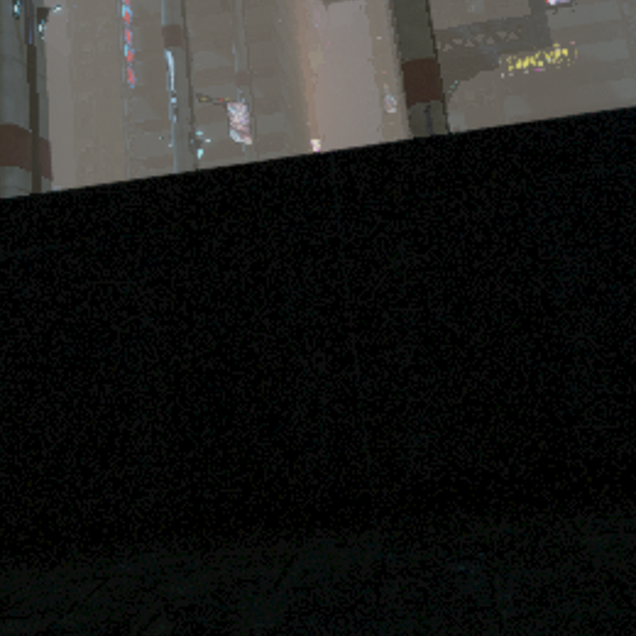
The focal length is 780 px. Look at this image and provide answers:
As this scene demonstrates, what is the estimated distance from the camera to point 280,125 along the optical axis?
192ft

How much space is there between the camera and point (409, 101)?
57.8 ft

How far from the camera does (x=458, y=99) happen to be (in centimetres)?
5623

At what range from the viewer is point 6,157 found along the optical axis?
1882cm

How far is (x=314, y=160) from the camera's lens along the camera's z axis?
450 cm

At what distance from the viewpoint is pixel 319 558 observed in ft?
12.3

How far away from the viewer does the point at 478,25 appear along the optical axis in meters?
33.8
